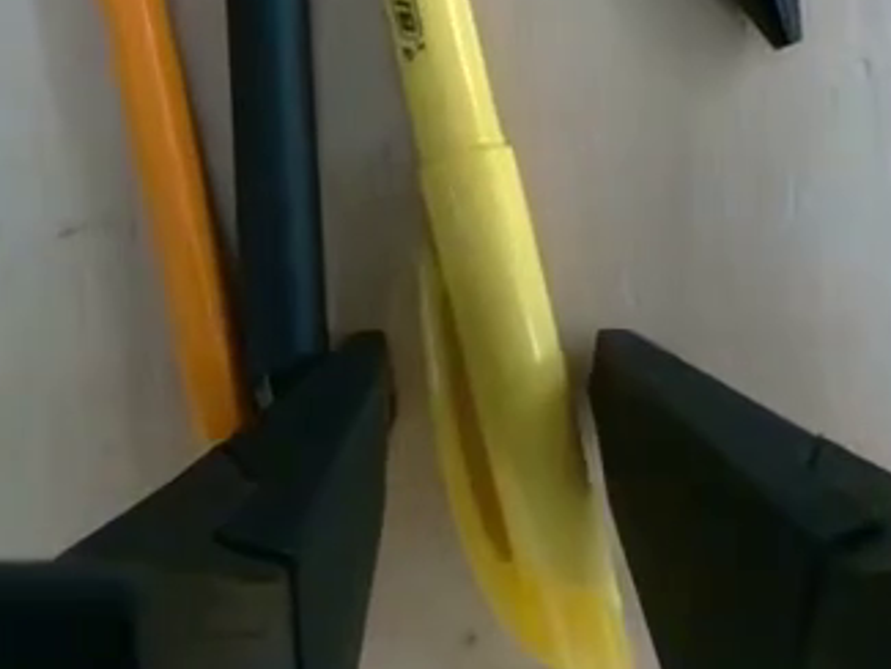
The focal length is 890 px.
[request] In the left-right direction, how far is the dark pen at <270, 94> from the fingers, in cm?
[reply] 2.6 cm to the left
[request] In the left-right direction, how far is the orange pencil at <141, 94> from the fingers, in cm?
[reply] 4.0 cm to the left
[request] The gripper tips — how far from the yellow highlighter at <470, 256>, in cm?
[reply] 2.9 cm
